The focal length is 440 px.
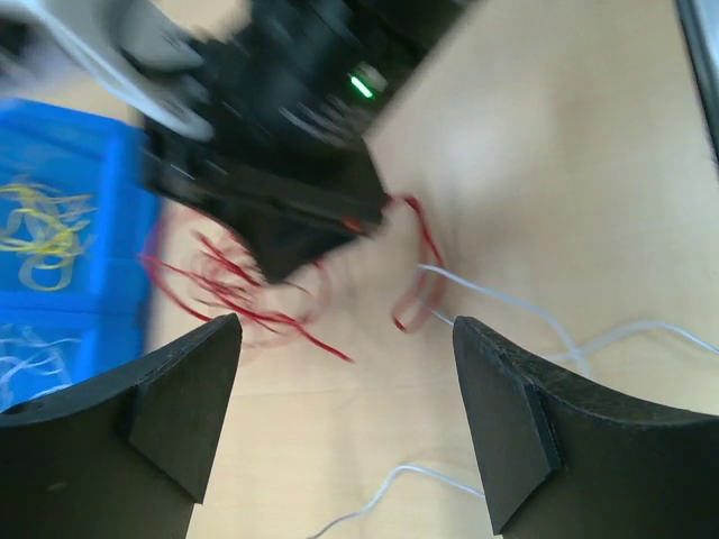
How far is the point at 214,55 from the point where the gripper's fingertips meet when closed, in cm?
10.4

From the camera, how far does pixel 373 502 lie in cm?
26.4

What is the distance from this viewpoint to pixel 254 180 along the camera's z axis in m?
0.153

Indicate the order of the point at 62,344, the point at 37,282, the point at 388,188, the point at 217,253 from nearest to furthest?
1. the point at 388,188
2. the point at 217,253
3. the point at 62,344
4. the point at 37,282

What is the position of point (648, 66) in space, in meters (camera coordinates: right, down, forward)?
(0.150, -0.110, 0.228)

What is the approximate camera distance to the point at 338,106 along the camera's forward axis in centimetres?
14.3

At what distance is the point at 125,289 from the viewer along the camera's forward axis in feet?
1.142

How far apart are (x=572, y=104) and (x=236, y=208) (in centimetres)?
19.2

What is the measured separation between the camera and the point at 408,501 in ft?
0.835

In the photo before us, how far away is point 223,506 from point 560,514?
30.4 cm

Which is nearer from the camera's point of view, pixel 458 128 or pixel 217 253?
pixel 458 128

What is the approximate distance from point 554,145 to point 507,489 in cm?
20.4

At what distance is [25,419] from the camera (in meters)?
0.065

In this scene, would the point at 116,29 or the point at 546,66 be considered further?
the point at 546,66

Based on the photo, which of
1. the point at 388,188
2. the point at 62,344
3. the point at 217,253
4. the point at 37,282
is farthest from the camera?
the point at 37,282

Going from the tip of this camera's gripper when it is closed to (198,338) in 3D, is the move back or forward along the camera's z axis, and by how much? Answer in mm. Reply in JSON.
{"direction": "back", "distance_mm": 30}

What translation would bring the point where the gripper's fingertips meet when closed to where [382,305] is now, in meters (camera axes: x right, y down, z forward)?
(0.018, 0.003, 0.130)

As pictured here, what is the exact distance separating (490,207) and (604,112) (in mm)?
77

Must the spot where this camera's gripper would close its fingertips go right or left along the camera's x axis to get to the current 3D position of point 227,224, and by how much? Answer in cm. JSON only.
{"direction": "left", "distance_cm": 5.3}

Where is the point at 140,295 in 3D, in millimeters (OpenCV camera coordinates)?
(-187, 17, 368)

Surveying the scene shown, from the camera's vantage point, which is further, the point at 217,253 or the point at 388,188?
the point at 217,253

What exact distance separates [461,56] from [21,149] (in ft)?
1.238

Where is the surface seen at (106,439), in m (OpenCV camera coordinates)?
(-0.043, 0.028, 0.073)

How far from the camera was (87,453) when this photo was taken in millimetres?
68

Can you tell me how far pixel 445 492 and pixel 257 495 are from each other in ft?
0.446

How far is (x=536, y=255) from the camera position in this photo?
0.790ft

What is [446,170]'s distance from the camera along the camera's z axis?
27.2cm
